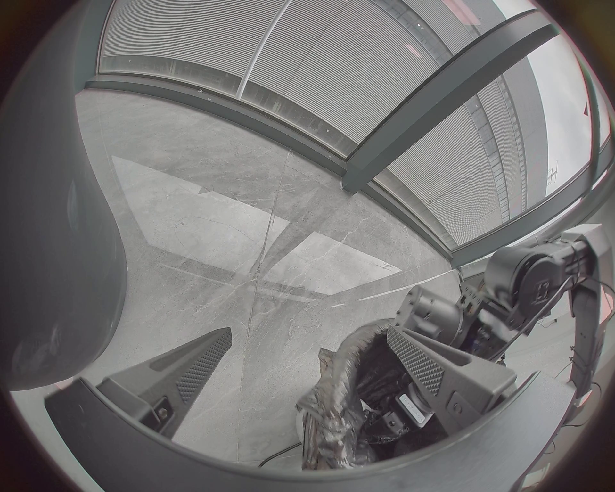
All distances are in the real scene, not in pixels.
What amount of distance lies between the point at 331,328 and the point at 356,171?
590mm

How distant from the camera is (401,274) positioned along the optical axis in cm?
66.5

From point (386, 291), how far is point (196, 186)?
0.669 metres

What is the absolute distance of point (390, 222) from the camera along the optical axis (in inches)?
32.41

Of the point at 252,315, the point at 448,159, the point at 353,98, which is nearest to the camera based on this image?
the point at 252,315

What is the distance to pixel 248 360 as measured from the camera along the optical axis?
0.257 metres

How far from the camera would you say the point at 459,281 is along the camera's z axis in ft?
4.315

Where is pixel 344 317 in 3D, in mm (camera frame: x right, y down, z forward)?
(97, 190, 415)

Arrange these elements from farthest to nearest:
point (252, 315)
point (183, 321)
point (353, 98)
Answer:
1. point (353, 98)
2. point (252, 315)
3. point (183, 321)

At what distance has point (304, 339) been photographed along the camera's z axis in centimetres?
33.3

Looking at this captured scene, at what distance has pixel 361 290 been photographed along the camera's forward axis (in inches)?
19.41

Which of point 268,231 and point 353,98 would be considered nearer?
point 268,231

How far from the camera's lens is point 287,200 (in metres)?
0.482

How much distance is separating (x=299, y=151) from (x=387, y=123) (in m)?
0.374

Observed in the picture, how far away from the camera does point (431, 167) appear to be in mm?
665

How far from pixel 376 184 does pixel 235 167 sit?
2.297 ft

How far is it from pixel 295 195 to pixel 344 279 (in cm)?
29.9

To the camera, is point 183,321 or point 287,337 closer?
point 183,321

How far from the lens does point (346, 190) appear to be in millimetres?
699

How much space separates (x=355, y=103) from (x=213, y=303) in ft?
2.530

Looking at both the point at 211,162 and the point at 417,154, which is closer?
the point at 211,162

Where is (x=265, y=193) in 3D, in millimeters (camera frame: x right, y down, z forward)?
(-120, -147, 449)

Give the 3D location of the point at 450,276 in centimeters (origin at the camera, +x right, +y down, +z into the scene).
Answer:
(121.0, 26.1, 113.4)
